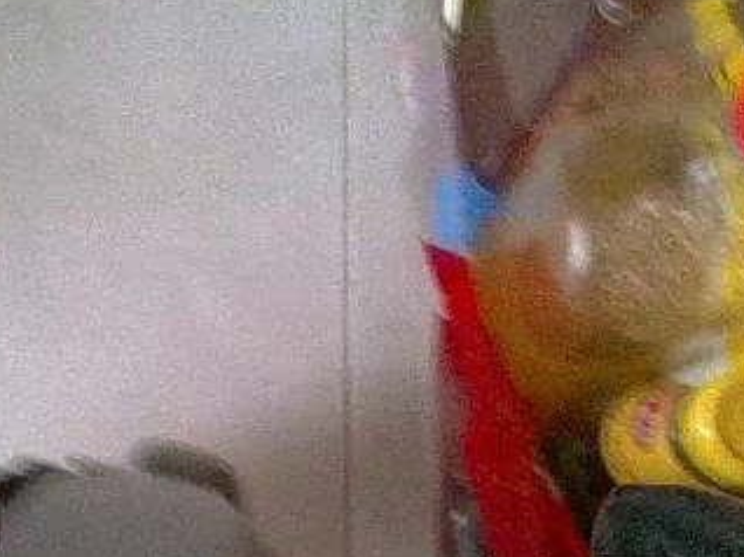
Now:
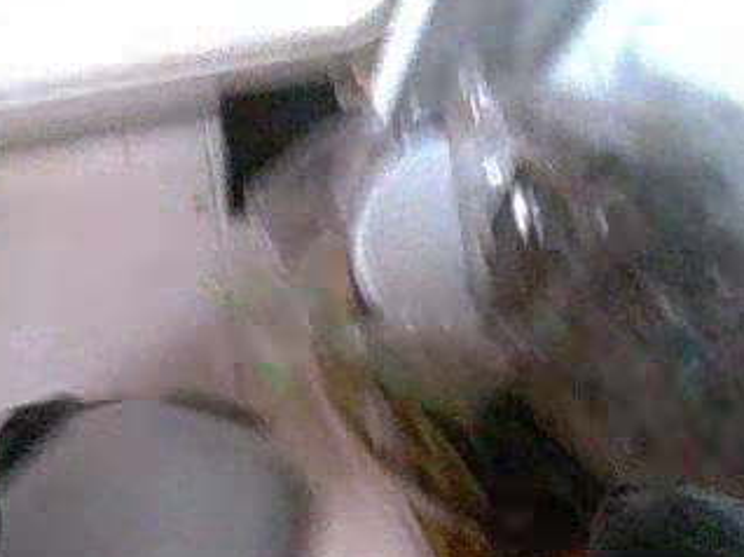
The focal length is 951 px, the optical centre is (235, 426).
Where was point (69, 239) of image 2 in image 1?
out of view
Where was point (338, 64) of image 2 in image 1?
out of view
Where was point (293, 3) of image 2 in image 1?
out of view
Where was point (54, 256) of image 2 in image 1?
out of view
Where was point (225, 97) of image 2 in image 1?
out of view
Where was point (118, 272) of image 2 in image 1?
out of view
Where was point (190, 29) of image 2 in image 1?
out of view
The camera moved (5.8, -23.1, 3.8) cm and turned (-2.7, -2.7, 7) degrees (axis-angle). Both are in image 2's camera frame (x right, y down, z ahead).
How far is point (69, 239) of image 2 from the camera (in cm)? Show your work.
Same point in image 1: out of view, so can't triangulate
Depth by eye: about 54.8 cm
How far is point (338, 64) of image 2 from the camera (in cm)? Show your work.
Same point in image 1: out of view, so can't triangulate
Depth by eye: about 45.8 cm
